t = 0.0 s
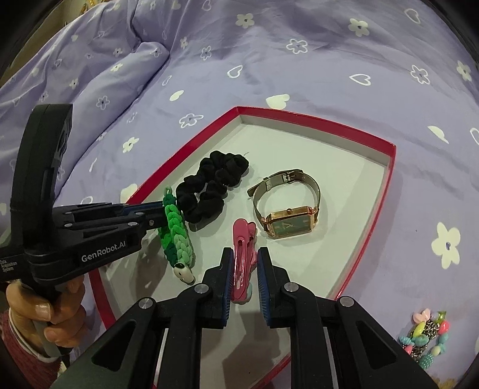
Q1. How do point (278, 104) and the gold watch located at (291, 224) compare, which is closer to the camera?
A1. the gold watch located at (291, 224)

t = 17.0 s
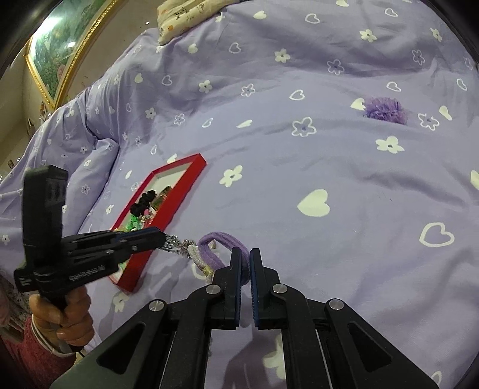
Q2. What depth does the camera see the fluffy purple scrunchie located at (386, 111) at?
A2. 0.189m

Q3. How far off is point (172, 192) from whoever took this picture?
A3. 0.299m

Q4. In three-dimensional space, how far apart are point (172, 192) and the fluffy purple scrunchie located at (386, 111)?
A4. 0.376m

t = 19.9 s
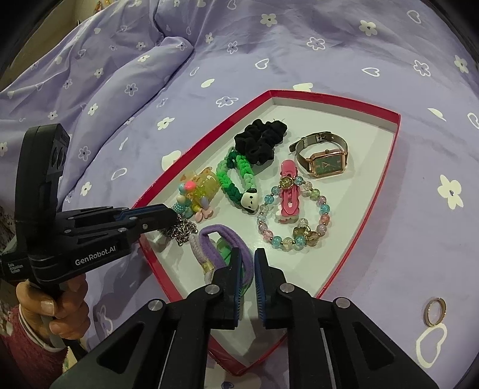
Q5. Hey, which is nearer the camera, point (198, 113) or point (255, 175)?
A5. point (255, 175)

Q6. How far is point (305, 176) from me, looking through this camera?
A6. 0.169m

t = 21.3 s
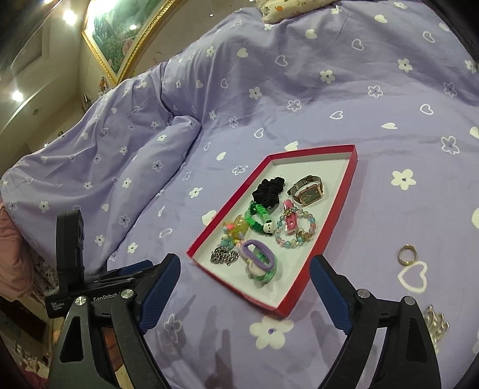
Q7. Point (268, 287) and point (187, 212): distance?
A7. 0.323m

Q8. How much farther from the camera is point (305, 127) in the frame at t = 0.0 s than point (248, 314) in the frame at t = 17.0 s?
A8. 0.050m

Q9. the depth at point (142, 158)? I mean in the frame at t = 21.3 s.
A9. 0.655m

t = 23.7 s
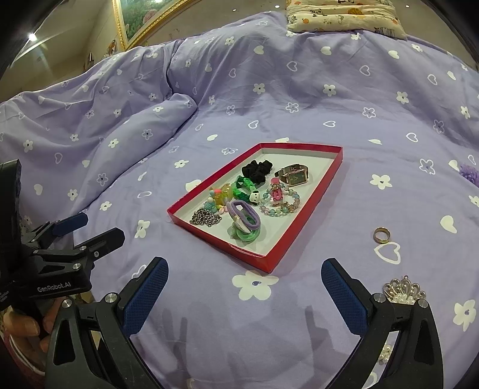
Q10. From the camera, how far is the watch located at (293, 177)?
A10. 0.296m

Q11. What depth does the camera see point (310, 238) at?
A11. 0.203m

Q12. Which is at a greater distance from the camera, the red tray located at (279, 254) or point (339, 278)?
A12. the red tray located at (279, 254)

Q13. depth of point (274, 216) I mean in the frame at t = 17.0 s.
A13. 0.206m

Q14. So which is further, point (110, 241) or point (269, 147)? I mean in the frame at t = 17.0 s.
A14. point (269, 147)

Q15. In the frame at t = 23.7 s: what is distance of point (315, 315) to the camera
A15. 0.125m

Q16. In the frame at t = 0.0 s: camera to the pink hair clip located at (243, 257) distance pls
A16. 0.124m

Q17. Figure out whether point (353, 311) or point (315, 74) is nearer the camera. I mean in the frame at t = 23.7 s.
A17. point (353, 311)

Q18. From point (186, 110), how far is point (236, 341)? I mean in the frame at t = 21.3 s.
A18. 0.895m

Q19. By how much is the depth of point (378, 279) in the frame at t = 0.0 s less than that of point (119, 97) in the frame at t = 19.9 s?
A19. 0.306m

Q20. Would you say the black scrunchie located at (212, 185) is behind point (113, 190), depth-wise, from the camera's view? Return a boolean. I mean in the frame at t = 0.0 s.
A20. false

